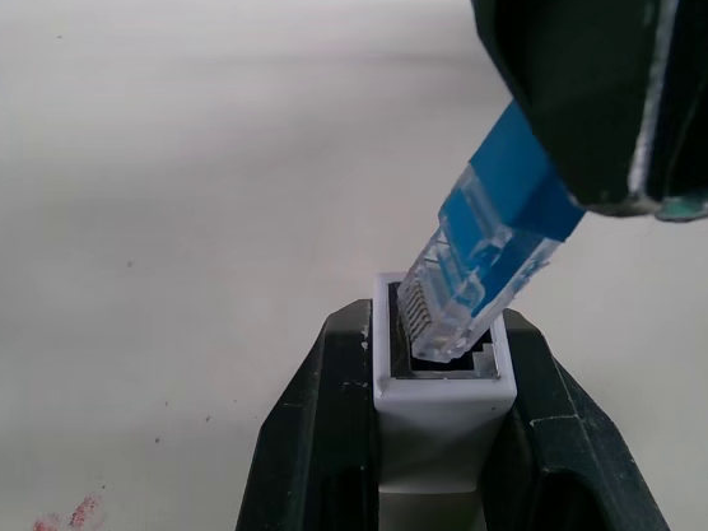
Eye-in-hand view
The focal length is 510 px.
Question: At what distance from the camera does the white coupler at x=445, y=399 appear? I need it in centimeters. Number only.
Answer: 6.3

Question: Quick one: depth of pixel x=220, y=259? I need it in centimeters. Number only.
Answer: 11.5

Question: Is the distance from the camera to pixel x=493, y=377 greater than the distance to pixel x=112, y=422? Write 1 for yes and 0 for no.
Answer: 0

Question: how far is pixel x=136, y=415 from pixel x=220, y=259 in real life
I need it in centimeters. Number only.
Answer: 3.8

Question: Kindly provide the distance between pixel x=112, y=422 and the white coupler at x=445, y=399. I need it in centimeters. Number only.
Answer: 6.5

